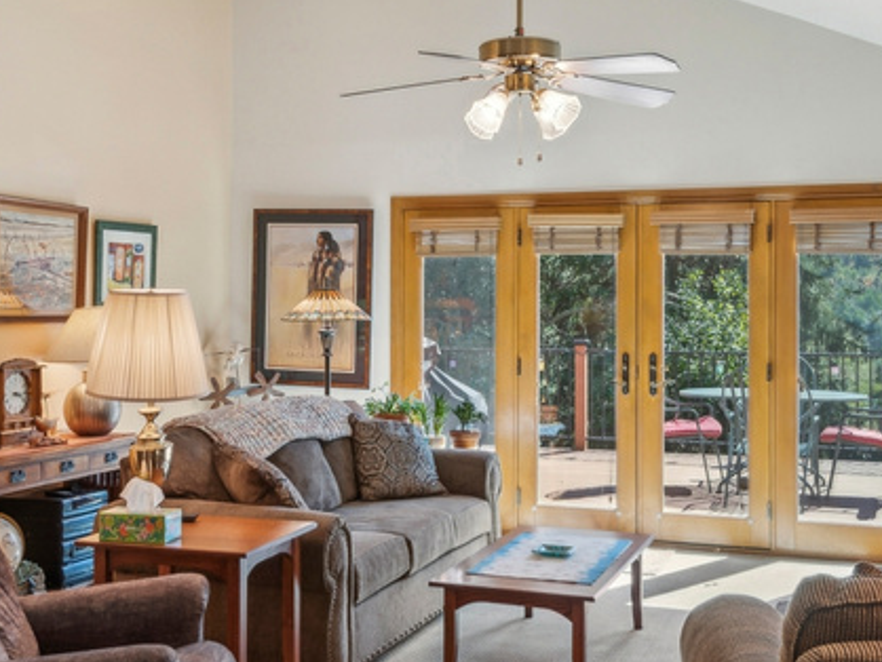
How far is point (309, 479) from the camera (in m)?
5.145
